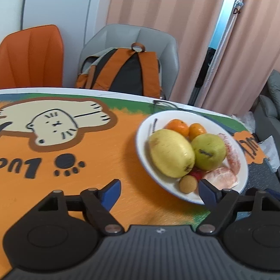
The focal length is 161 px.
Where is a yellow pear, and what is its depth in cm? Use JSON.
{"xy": [171, 153], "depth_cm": 21.4}
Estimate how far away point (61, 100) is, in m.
0.33
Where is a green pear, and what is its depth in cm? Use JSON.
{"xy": [209, 152], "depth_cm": 22.1}
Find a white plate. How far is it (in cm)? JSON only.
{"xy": [144, 155], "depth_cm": 22.9}
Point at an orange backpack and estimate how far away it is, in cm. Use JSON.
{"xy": [123, 71], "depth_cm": 57.6}
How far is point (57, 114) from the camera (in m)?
0.29
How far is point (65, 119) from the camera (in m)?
0.29
